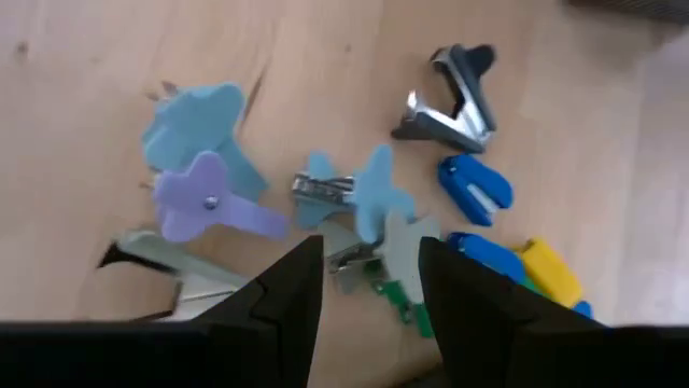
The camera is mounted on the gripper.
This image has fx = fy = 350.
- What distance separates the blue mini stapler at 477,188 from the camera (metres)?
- Around 0.174 m.
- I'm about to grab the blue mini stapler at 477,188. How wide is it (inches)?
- Just about 0.9 in.
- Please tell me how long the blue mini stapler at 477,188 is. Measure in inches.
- Looks like 1.4 in.
